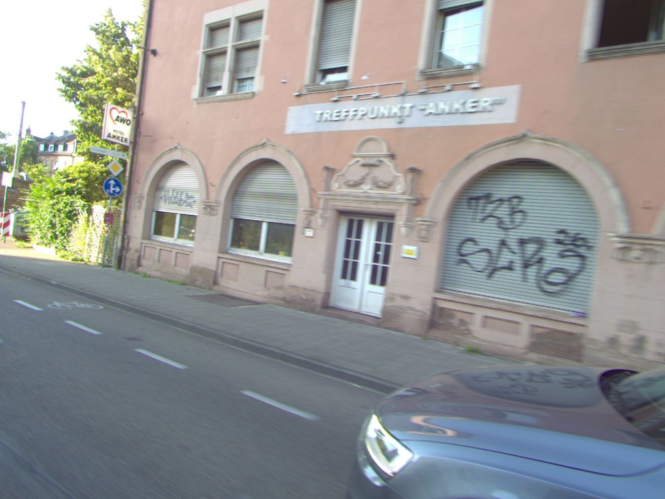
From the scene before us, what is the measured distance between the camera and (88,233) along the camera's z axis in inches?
605

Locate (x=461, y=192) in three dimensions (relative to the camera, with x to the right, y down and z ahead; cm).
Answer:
(247, -105, 781)

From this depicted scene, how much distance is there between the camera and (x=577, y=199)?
6747 mm

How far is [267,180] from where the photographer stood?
10789 mm

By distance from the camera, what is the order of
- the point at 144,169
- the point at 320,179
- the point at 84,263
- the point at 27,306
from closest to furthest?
the point at 27,306 → the point at 320,179 → the point at 144,169 → the point at 84,263

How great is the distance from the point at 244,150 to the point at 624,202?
335 inches

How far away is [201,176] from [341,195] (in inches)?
194

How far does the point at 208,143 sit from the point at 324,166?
13.8ft

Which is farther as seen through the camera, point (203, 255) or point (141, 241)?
point (141, 241)

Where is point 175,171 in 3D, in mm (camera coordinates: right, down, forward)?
(-4892, -2324, 13094)

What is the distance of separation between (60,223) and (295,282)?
11.6 meters

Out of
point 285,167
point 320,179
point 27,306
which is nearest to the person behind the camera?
point 27,306

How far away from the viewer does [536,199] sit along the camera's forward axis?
280 inches

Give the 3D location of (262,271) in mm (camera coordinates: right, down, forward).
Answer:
(-1746, 528, 10412)

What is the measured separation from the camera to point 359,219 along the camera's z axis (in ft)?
30.5

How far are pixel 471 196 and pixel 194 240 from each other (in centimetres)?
799

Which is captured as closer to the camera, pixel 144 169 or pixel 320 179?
pixel 320 179

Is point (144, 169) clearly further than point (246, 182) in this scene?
Yes

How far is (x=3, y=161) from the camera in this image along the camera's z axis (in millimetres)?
58133

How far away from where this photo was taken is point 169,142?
42.4 ft

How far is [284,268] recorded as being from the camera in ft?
32.7

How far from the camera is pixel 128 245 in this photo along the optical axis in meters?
13.8

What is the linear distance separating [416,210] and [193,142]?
289 inches
